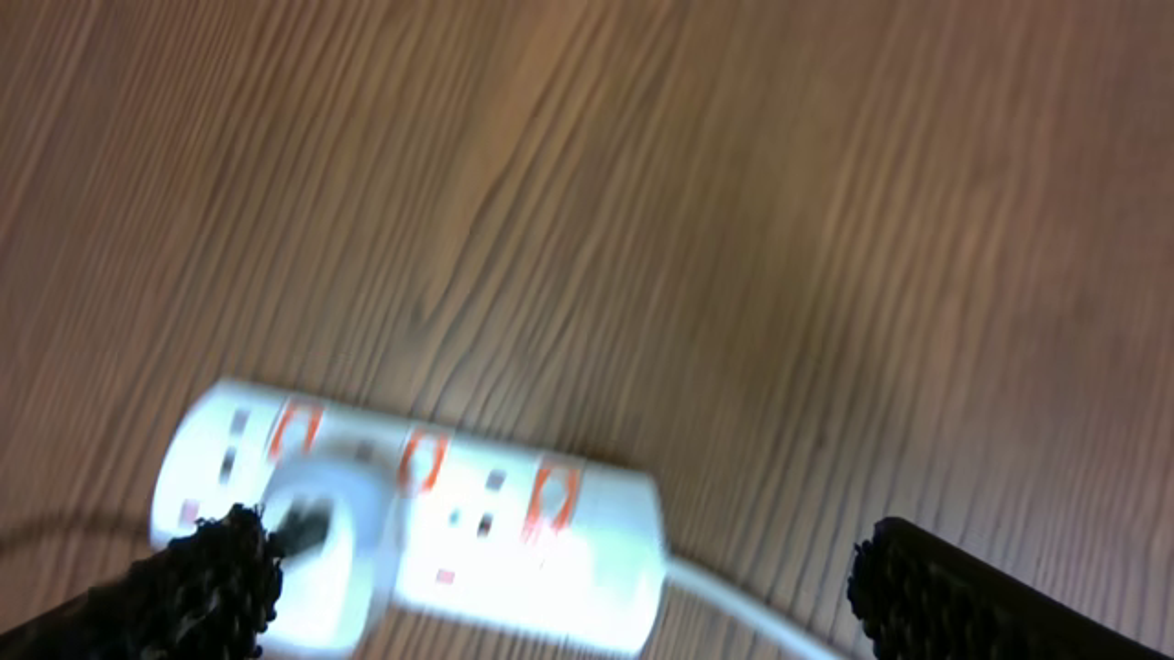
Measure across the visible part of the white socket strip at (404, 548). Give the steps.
Real size ≈ 20.9 cm
Opposite edges: (154, 491), (657, 607)
Size in the image = √((657 − 154)² + (607 − 491)²) = 516 px
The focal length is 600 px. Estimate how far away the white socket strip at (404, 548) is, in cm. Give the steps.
Depth = focal length × real size / size in the image = 600 × 20.9 / 516 = 24.3 cm
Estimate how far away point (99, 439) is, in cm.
27.2
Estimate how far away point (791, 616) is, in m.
0.247
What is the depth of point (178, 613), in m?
0.070
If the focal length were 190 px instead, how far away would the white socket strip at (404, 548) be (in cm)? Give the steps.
Depth = focal length × real size / size in the image = 190 × 20.9 / 516 = 7.7 cm
